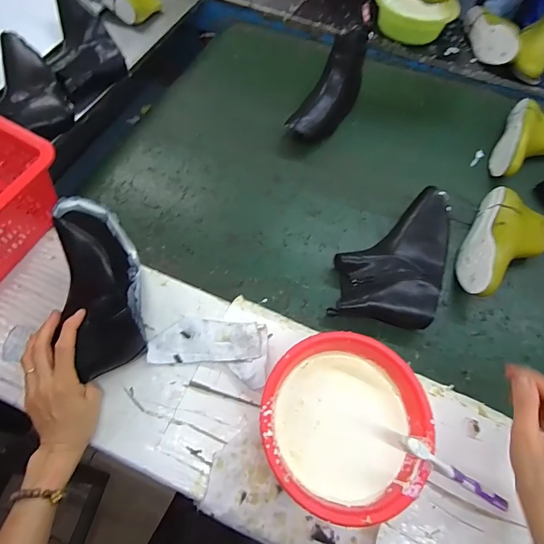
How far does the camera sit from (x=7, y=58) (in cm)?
71.0

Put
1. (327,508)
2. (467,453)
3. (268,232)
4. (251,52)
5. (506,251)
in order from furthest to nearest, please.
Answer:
(251,52)
(268,232)
(506,251)
(467,453)
(327,508)

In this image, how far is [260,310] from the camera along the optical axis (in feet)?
1.918

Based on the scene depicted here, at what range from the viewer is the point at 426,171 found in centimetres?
76.5

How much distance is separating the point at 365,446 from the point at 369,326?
187mm

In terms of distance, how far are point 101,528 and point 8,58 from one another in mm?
1165

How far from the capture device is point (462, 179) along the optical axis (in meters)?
0.746

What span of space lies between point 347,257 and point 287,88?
46.7 cm

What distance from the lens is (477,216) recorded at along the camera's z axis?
69.3 cm

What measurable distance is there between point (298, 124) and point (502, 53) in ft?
1.759

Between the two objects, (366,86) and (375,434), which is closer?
(375,434)

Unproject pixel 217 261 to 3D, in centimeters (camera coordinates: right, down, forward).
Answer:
(-9.1, -2.3, 64.8)

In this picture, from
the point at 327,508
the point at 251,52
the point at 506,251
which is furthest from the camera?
the point at 251,52

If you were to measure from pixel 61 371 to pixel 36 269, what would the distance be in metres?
0.203

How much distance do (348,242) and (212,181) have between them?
0.286 metres

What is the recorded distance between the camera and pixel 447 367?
58.2cm

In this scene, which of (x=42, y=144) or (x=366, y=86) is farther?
(x=366, y=86)

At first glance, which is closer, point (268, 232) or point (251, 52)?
point (268, 232)

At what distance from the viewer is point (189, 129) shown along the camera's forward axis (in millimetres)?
780

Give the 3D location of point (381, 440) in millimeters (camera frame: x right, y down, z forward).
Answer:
(130, 195, 474)

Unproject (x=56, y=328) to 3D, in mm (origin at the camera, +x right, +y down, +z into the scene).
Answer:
(-265, 66, 481)

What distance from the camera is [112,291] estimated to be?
18.94 inches

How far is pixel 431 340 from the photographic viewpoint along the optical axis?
1.952 ft
